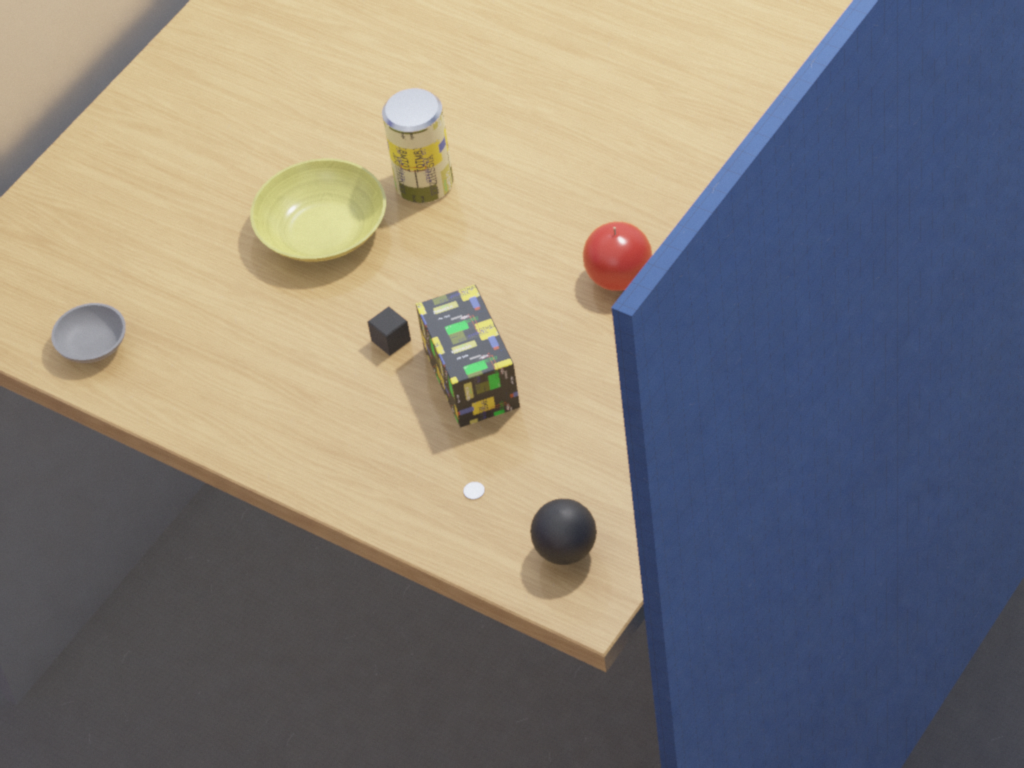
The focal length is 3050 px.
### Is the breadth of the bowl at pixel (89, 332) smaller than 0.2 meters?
Yes

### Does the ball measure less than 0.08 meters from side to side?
Yes

